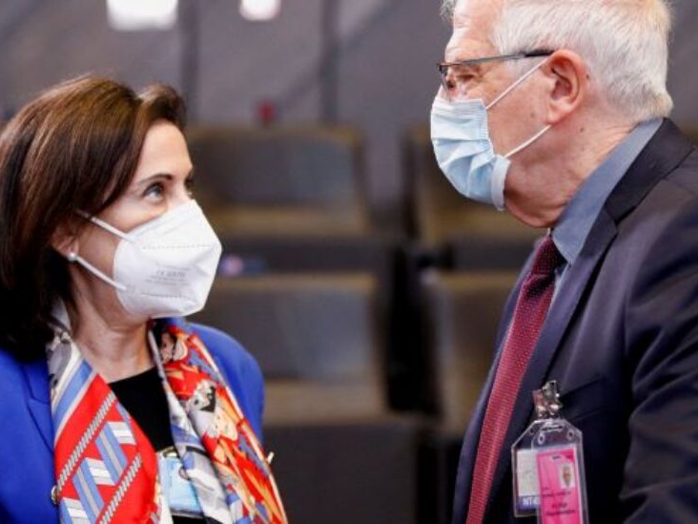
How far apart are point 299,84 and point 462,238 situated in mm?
2776

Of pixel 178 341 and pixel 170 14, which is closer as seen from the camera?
pixel 178 341

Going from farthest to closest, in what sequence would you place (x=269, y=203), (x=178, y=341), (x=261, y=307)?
(x=269, y=203), (x=261, y=307), (x=178, y=341)

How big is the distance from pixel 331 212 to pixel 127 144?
5.36 m

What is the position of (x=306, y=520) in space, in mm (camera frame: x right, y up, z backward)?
(-105, -640, -6589)

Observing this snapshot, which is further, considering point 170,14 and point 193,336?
point 170,14

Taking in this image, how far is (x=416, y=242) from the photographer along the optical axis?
9.38 metres

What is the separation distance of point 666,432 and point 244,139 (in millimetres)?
6657

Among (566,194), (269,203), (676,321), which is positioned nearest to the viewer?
(676,321)

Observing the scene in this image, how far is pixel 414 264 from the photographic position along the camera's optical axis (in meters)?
8.92

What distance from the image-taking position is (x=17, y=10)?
11.0 metres

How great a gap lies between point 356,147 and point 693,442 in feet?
22.1

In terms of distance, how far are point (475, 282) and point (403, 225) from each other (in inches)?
103

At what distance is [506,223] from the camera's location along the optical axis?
9.36 metres

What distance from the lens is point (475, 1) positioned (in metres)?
3.70

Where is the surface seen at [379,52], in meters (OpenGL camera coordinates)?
(0.13, 0.87, -11.15)

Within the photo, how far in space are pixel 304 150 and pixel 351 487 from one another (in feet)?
10.1

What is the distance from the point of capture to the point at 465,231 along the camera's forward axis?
9.29 meters

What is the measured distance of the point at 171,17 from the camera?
36.5 feet

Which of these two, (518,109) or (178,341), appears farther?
(178,341)

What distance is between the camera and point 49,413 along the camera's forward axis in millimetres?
3985

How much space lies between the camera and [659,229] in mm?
3116

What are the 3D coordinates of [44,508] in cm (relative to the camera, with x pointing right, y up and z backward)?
(-44, -35, -384)
